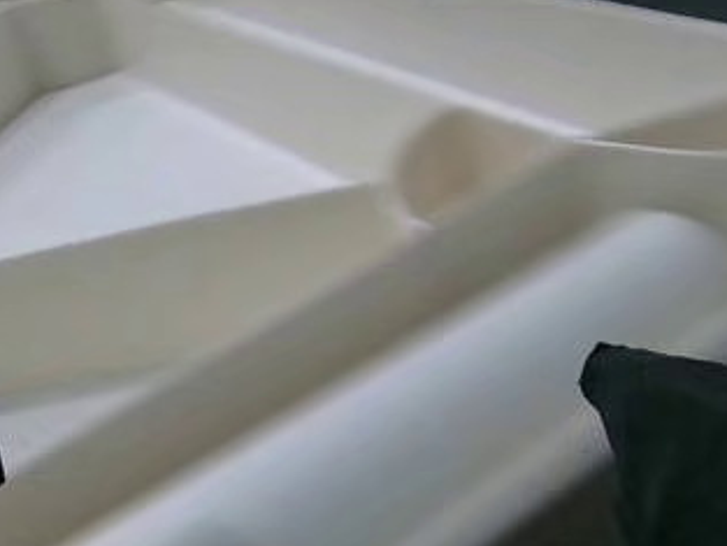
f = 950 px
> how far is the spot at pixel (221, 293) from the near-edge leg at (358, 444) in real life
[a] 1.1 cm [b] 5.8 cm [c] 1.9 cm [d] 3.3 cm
b
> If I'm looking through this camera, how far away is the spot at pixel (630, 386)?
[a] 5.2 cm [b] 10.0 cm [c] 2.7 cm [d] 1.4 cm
b
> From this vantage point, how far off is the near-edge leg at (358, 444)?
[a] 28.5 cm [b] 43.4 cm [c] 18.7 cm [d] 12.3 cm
d
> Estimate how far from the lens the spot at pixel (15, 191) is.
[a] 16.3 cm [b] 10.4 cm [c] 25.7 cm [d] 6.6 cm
c
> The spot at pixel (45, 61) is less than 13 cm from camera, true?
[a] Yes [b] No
b
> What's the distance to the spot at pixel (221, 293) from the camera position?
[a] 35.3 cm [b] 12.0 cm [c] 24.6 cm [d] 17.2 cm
d
